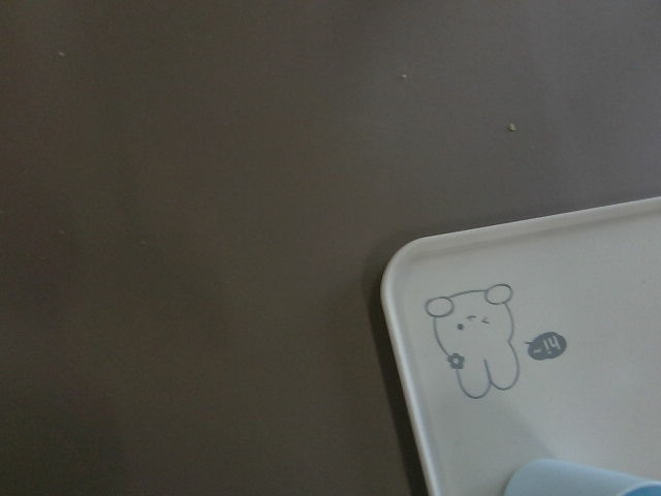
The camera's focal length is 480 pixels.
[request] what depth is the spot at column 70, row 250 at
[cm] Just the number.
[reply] 25.8
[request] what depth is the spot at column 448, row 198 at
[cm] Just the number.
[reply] 30.8
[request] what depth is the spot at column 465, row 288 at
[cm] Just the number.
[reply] 30.0
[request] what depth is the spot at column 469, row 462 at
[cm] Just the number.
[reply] 28.3
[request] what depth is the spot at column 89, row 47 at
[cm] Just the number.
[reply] 27.5
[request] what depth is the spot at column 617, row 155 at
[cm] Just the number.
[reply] 34.0
